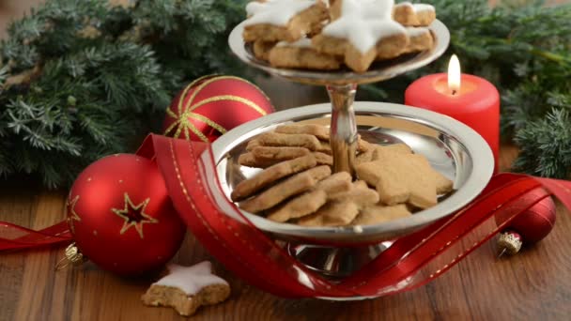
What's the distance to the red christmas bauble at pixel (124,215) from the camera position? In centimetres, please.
80.7 cm
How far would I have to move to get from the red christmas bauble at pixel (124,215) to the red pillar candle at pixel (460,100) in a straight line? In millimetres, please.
259 mm
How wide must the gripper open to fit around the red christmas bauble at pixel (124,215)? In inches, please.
3.1 in
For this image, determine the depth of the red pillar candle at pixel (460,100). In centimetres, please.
90.1 cm
